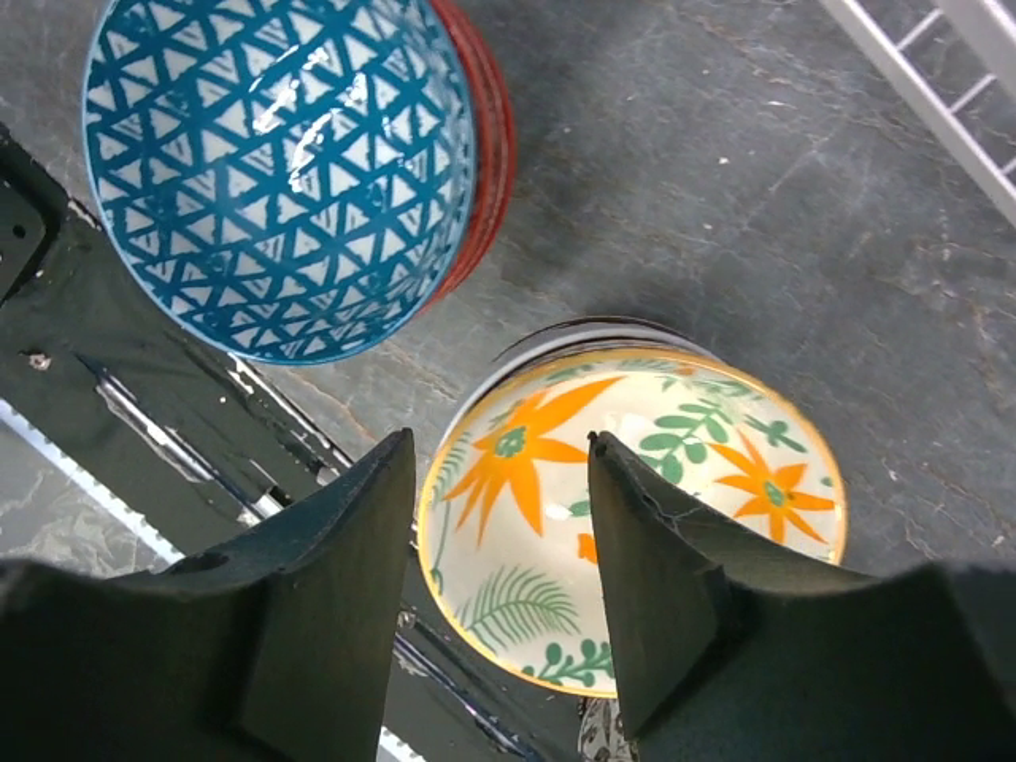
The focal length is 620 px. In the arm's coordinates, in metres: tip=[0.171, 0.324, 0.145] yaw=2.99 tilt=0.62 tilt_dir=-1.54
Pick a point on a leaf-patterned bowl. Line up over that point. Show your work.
Leaf-patterned bowl: pixel (505, 524)
Spot straight below the gripper: (513, 416)
Error right in the image ≈ -0.006 m
Error up in the image ≈ -0.047 m
Image right, in the arm's axes = (cos(yaw), sin(yaw)) = (cos(2.99), sin(2.99)) = (-0.989, 0.151)
Image up, in the arm's axes = (-sin(yaw), cos(yaw)) = (-0.151, -0.989)
Move = error right × image right + error up × image up = -0.006 × (-0.989, 0.151) + (-0.047) × (-0.151, -0.989) = (0.013, 0.046) m
New position = tip + move = (0.171, 0.324) + (0.013, 0.046) = (0.184, 0.370) m
Distance to move = √(0.013² + 0.046²) = 0.048 m
Lined up before moving (within 0.02 m)? 0.048 ≥ 0.02, so no
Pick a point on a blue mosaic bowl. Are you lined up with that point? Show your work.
Blue mosaic bowl: pixel (280, 146)
Spot straight below the gripper: (513, 416)
Error right in the image ≈ -0.087 m
Error up in the image ≈ 0.078 m
Image right, in the arm's axes = (cos(yaw), sin(yaw)) = (cos(2.99), sin(2.99)) = (-0.989, 0.151)
Image up, in the arm's axes = (-sin(yaw), cos(yaw)) = (-0.151, -0.989)
Move = error right × image right + error up × image up = -0.087 × (-0.989, 0.151) + 0.078 × (-0.151, -0.989) = (0.074, -0.090) m
New position = tip + move = (0.171, 0.324) + (0.074, -0.090) = (0.245, 0.234) m
Distance to move = √(0.074² + (-0.090)²) = 0.117 m
Lined up (within 0.02 m)? 0.117 ≥ 0.02, so no
